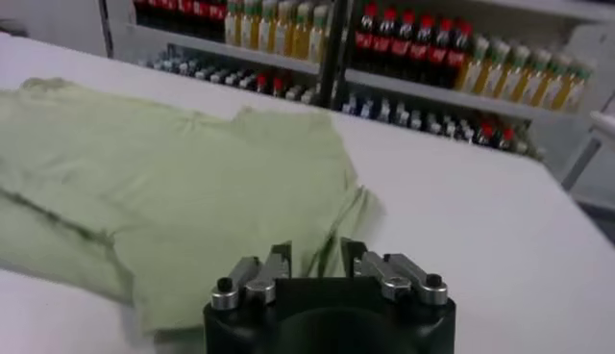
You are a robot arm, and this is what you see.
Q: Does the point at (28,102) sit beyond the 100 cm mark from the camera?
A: Nope.
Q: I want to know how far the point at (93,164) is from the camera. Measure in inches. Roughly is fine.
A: About 15 in.
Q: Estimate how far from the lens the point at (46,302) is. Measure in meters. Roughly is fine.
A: About 0.23 m.
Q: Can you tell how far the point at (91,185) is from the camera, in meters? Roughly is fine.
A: About 0.35 m.
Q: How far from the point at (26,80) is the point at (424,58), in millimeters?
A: About 1179 mm.
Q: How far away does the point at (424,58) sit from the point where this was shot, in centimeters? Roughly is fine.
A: About 122 cm.
